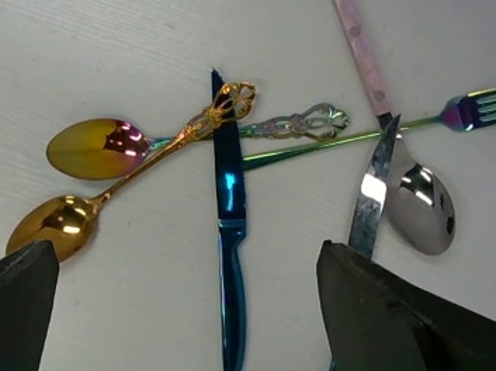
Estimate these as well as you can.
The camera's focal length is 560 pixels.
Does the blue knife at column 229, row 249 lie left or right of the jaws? Right.
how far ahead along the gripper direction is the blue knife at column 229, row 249 13.1 centimeters.
